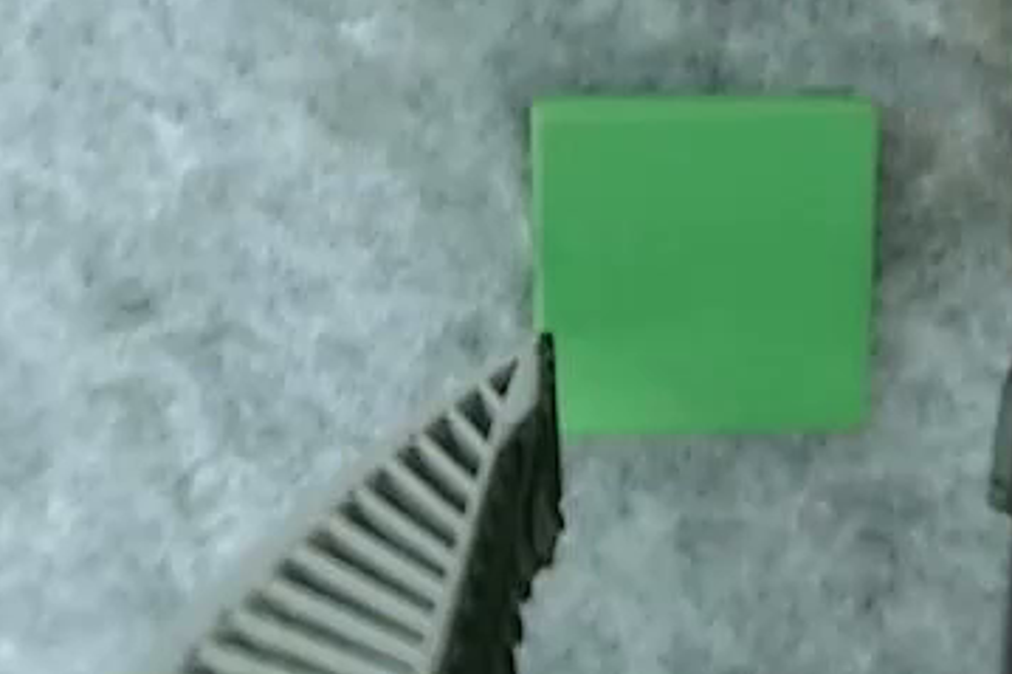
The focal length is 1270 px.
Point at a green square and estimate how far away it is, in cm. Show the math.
Location: (706, 266)
Opposite edges: (534, 266), (875, 266)
Size in pixels = 875 − 534 = 341 px
Real size ≈ 3.6 cm
Depth = focal length × real size / size in pixels = 1270 × 3.6 / 341 = 13.4 cm
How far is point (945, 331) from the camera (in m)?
0.14
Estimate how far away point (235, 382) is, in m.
0.15
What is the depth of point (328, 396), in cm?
14.6
